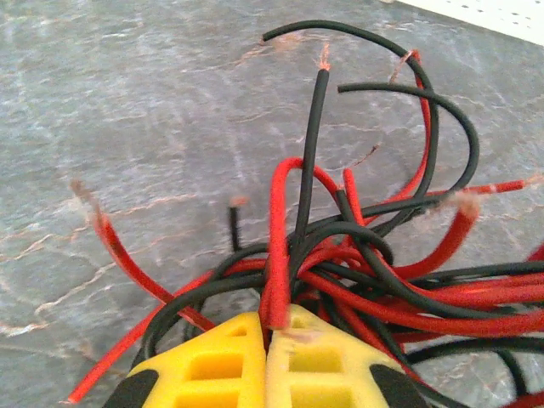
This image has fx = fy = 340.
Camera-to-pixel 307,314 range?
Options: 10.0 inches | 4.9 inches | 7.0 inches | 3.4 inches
3.4 inches

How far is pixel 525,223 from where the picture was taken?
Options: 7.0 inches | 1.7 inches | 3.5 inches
7.0 inches

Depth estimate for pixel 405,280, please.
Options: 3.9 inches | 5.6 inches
3.9 inches

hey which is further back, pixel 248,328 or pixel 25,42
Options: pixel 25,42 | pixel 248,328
pixel 25,42

